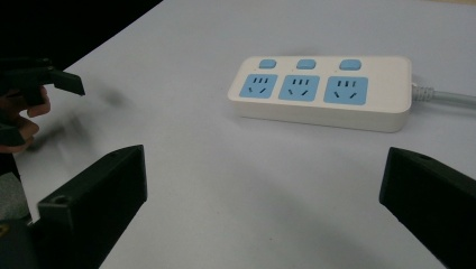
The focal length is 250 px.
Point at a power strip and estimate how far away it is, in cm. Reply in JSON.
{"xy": [344, 92], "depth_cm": 21.7}
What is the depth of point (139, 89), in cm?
37.1
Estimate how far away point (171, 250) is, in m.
0.212
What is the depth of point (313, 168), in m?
0.214
